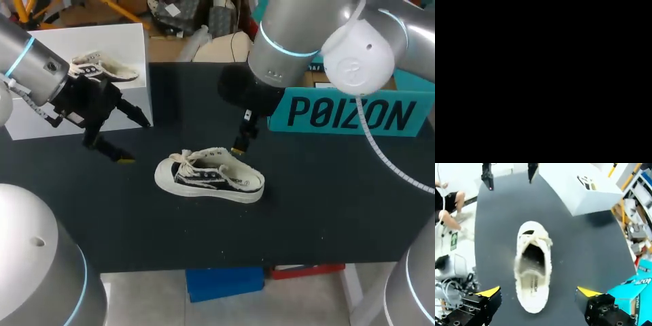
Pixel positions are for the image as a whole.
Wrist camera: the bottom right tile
Query: Guess how far the shoe @ (532, 265) is from the lens. Give it in cm.
Result: 23.3 centimetres
Query: Planning a pinch grasp on the shoe @ (532, 265): how wide is it, in cm?
Result: 8.3 centimetres
